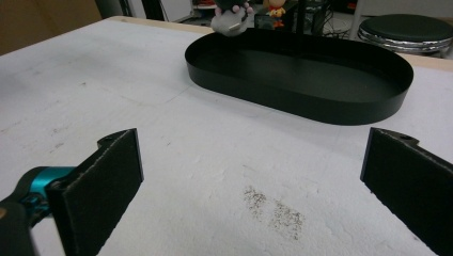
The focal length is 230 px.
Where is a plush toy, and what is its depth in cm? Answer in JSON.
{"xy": [227, 13], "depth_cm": 36.0}
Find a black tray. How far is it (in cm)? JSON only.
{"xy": [336, 81], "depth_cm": 30.1}
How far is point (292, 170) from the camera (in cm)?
20.3
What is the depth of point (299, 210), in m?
0.174
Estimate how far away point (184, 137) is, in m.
0.249
